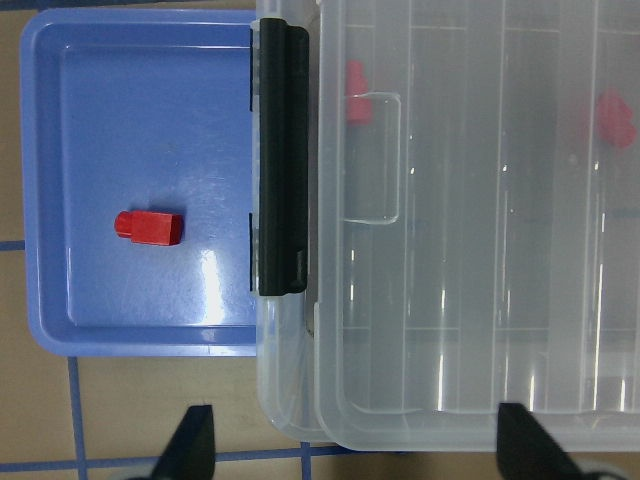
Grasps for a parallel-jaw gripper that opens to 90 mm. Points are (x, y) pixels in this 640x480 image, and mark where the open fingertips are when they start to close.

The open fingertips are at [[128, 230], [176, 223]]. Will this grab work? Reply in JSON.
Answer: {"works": false, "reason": "too_narrow"}

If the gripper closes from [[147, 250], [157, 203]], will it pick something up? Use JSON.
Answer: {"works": true}

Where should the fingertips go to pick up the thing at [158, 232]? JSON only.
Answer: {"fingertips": [[149, 253], [152, 200]]}

